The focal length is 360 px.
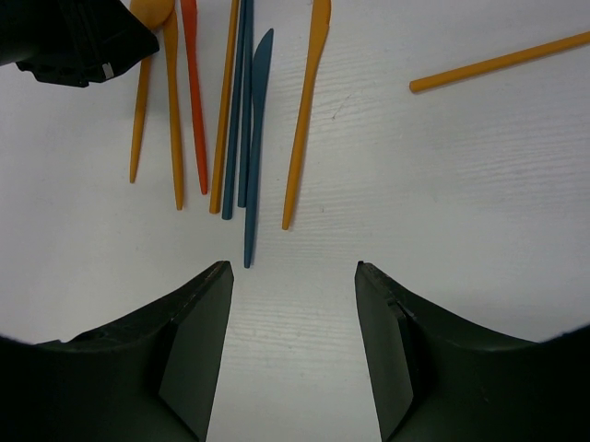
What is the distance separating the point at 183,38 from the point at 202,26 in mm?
20

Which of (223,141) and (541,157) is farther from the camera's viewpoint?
(223,141)

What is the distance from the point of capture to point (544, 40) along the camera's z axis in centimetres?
21.7

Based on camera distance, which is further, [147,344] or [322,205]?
[322,205]

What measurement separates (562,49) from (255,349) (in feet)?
0.97

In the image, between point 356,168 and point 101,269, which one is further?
point 101,269

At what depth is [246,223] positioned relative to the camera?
0.955 feet

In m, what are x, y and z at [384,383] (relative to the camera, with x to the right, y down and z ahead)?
(0.026, 0.045, 0.099)

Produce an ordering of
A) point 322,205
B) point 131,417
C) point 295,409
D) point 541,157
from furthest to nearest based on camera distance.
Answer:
point 295,409, point 322,205, point 541,157, point 131,417

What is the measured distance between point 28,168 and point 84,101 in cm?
10.5

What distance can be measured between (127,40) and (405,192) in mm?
235

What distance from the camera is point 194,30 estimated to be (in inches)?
11.75

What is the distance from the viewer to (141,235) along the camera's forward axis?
13.14 inches

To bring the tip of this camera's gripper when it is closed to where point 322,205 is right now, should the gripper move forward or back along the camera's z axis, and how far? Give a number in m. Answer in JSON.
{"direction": "forward", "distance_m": 0.124}

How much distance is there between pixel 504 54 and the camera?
22.4 cm

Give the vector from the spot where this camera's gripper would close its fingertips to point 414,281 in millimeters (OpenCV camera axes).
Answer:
(86, 23, 105)

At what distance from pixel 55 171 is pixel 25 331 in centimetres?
18.7

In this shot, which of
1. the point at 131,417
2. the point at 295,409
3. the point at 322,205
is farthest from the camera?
the point at 295,409

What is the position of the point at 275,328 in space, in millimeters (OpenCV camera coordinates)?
(-13, 88, 294)

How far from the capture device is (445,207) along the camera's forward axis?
243 mm

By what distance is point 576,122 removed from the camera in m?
0.21

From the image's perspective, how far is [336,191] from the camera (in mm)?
268

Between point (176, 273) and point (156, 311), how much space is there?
243 millimetres

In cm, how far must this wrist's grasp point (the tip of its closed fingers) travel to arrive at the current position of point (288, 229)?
13.5

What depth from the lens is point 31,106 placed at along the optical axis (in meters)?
0.37

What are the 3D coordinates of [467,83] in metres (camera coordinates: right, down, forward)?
(0.114, -0.088, 0.233)

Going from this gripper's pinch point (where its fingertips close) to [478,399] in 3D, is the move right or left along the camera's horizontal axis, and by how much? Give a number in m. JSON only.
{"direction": "right", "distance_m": 0.028}
